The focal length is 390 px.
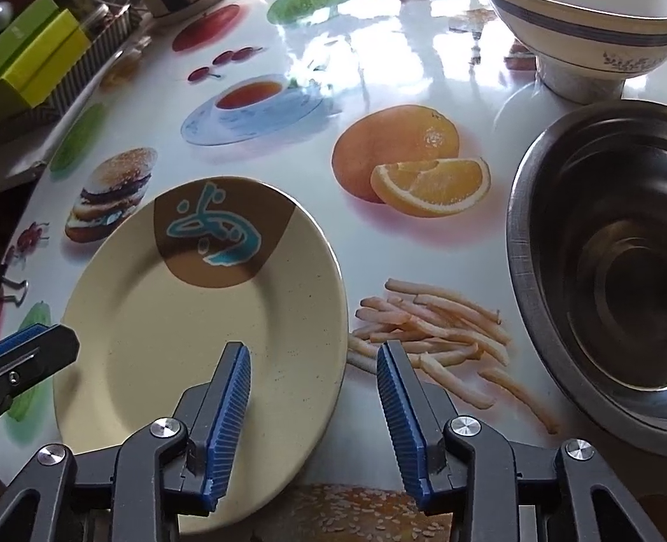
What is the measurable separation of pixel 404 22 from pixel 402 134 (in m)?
0.117

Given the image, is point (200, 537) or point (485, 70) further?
point (485, 70)

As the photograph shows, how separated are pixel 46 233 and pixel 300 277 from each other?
0.266 m

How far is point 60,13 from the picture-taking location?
1.187 ft

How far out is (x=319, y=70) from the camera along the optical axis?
0.234 meters

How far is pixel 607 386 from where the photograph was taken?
11.0 cm

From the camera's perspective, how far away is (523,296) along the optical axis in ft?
0.332

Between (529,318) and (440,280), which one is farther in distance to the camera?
(440,280)

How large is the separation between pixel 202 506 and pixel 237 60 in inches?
12.15

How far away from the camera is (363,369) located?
145mm

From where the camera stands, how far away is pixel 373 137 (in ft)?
0.632

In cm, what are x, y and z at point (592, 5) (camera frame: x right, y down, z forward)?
(14.2, -13.8, 13.8)

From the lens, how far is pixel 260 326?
0.476 feet

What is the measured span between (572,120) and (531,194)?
0.039 metres

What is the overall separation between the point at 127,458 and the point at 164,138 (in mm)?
250

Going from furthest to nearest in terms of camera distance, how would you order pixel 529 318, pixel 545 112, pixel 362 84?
1. pixel 362 84
2. pixel 545 112
3. pixel 529 318

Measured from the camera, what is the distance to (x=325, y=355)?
0.121 m

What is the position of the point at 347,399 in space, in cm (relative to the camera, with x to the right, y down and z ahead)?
(0.6, 4.8, 14.1)

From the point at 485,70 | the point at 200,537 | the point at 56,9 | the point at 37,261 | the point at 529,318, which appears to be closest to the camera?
the point at 529,318

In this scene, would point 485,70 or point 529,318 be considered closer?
point 529,318

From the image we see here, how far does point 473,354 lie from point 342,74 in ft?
0.604

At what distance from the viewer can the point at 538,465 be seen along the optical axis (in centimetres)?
6.9

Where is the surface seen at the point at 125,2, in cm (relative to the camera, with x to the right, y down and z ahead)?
(-35.1, -45.8, 48.3)
